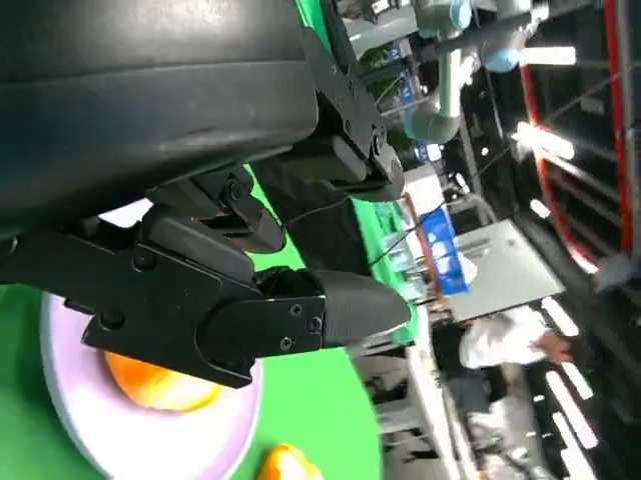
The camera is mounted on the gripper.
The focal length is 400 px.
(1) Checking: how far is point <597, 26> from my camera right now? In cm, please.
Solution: 401.1 cm
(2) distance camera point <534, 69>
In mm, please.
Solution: 5285 mm
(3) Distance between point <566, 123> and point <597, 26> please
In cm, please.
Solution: 128.6 cm
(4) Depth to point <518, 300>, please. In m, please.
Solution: 1.274 m
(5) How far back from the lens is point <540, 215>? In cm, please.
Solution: 569.9 cm
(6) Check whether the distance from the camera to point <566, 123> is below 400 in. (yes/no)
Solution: yes
